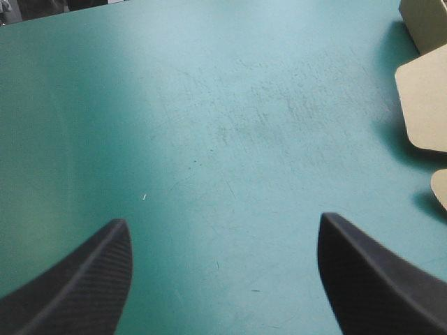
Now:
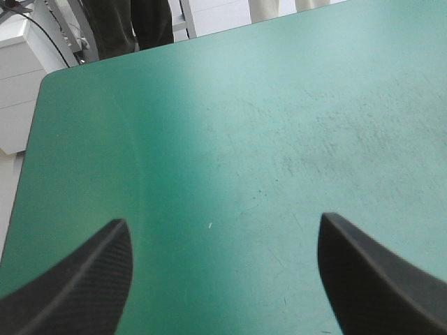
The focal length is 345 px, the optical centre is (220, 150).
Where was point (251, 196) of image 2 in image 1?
[186, 166]
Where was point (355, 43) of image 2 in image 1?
[289, 14]
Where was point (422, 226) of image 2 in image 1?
[343, 188]
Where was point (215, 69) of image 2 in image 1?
[149, 35]
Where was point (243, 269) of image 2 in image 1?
[177, 237]
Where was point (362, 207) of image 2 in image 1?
[291, 173]
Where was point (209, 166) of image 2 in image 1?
[144, 137]
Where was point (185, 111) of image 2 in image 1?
[117, 79]
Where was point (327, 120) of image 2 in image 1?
[261, 90]
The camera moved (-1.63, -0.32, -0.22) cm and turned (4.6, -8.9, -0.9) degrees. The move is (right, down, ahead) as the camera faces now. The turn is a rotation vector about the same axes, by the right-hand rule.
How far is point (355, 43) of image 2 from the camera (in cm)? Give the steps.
Match in image 1: (289, 14)
Lens distortion: small
Without the rotation = (289, 14) rotated by (-4.6, 8.9, 0.9) degrees = (346, 41)
Disparity in x = 346 − 355 = -9 px, too small to triangulate
Estimated depth ≈ 65.6 cm
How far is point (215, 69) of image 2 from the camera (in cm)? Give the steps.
Match in image 1: (149, 35)
Lens distortion: small
Without the rotation = (149, 35) rotated by (-4.6, 8.9, 0.9) degrees = (206, 66)
Disparity in x = 206 − 215 = -9 px, too small to triangulate
Estimated depth ≈ 67.0 cm
